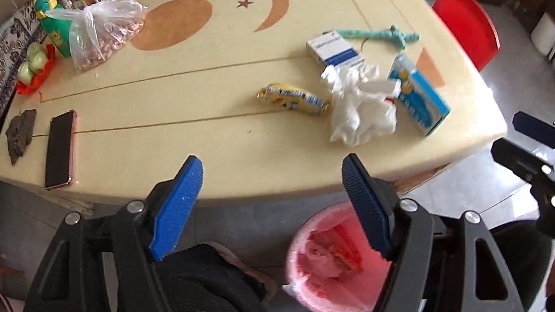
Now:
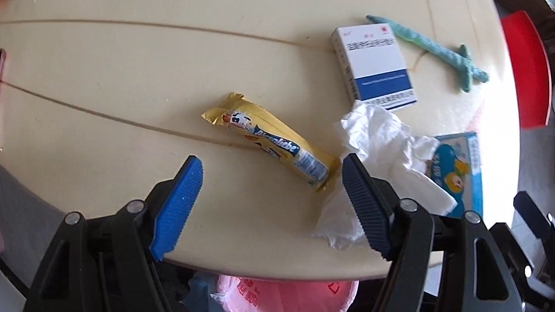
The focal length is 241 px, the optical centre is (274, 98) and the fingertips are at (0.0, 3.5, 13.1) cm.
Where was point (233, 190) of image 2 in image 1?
[277, 135]
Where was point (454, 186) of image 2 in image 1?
[406, 88]
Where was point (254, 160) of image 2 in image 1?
[284, 116]
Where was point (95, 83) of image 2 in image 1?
[170, 108]
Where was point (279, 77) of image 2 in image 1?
[285, 75]
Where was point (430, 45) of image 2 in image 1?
[367, 33]
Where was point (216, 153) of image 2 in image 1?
[263, 119]
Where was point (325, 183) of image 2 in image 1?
[325, 107]
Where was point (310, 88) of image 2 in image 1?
[303, 75]
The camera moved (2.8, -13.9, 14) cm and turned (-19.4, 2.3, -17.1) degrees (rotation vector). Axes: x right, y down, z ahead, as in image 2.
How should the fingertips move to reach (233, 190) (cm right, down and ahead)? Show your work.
Match in image 1: (277, 135)
Lens distortion: small
Without the rotation = (277, 135) rotated by (19.4, -2.3, 17.1) degrees = (269, 52)
Parallax in y = 52 - 190 = -138 px
Pixels from centre = 52 - 98 = -46 px
Depth = (focal length · move down - pixels from centre · move ahead) / parallax = (241 · (-13.9) - (-46) · 14) / (-138) = (-3349.9 - (-644)) / (-138) = -2705.9 / (-138) = 19.6 cm
Right of the camera ≈ -3.6 cm
Down from the camera ≈ 7.9 cm
Offset = (right, down, depth) - fingertips = (-3.6, 7.9, 19.6) - (0.0, 3.5, 13.1) = (-3.6, 4.4, 6.5) cm
Would the fingertips close on that exact spot? no
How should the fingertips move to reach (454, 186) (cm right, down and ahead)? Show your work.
Match in image 1: (406, 88)
Lens distortion: too large to triangulate
Estimated depth ≈ 16.0 cm
Right of the camera ≈ 16.2 cm
Down from the camera ≈ 7.9 cm
Offset = (right, down, depth) - fingertips = (16.2, 7.9, 16.0) - (0.0, 3.5, 13.1) = (16.2, 4.4, 2.9) cm
Would the fingertips close on that exact spot? no
